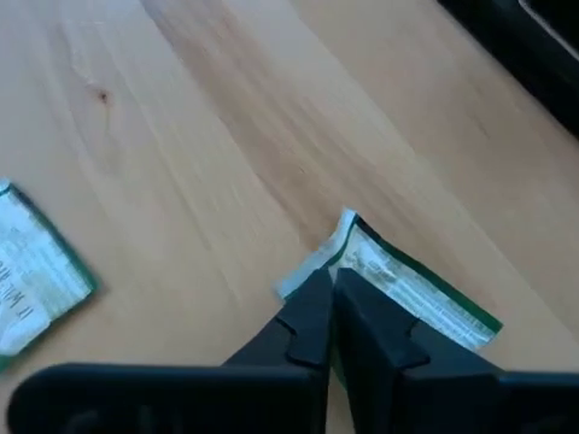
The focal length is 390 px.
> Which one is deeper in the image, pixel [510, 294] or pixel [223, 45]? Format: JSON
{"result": "pixel [223, 45]"}
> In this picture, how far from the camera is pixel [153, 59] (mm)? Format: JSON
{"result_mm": 125}
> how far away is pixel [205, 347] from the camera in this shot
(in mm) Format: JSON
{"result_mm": 98}
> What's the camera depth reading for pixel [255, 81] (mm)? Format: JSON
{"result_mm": 122}
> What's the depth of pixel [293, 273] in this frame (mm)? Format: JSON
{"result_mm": 103}
